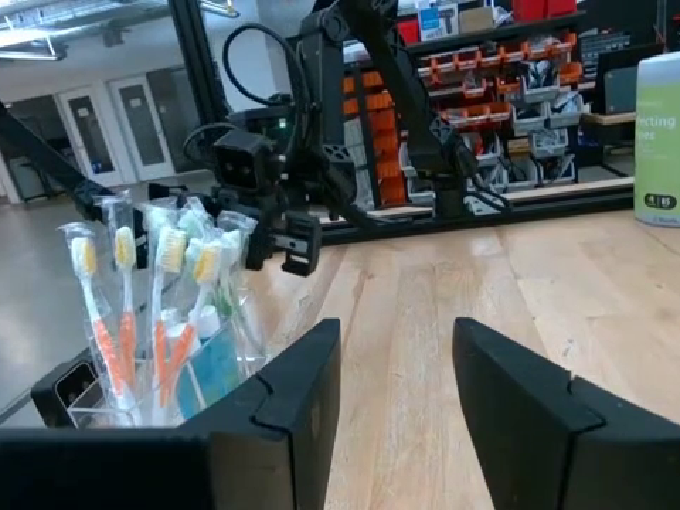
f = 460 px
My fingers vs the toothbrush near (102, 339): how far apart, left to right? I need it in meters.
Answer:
Left by 0.188 meters.
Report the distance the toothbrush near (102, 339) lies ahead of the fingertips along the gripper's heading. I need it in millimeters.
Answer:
185 millimeters.
